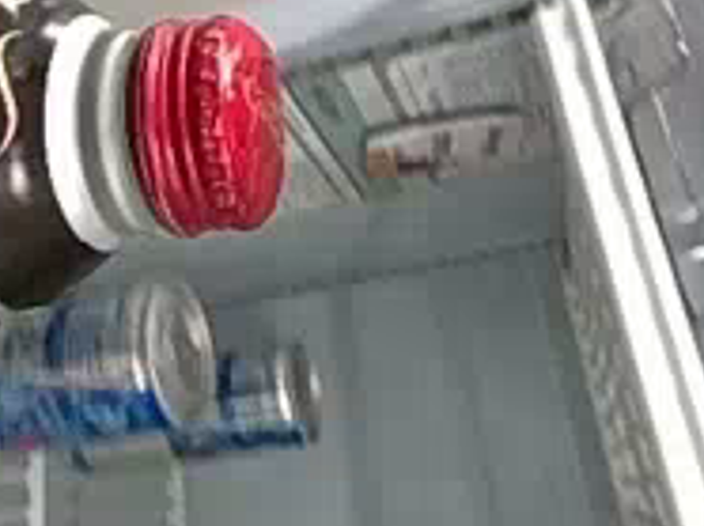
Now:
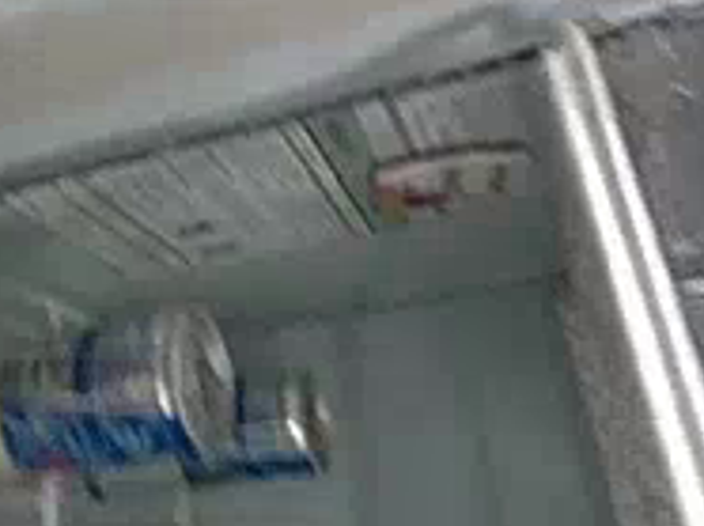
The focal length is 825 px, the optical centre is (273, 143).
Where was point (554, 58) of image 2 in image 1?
[549, 16]
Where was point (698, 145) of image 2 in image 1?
[700, 109]
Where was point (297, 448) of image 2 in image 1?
[284, 419]
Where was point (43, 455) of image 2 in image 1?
[14, 435]
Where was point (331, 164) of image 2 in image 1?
[317, 130]
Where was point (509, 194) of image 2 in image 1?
[502, 159]
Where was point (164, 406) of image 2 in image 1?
[139, 382]
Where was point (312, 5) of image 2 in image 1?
out of view
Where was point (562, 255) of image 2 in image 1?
[559, 222]
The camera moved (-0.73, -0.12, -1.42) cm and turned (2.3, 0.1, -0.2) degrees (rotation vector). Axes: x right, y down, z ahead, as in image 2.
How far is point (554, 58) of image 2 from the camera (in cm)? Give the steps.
Match in image 1: (549, 16)
Lens distortion: small
With the camera's turn undone = (549, 16) rotated by (-2.3, -0.1, 0.2) degrees = (546, 51)
Disparity in x = 546 - 554 = -8 px, too small to triangulate
Depth ~ 24.6 cm
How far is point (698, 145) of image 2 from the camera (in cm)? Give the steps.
Match in image 1: (700, 109)
Lens distortion: small
With the camera's turn undone = (700, 109) rotated by (-2.3, -0.1, 0.2) degrees = (698, 144)
Disparity in y = 144 - 145 = -1 px, too small to triangulate
Depth ~ 37.8 cm
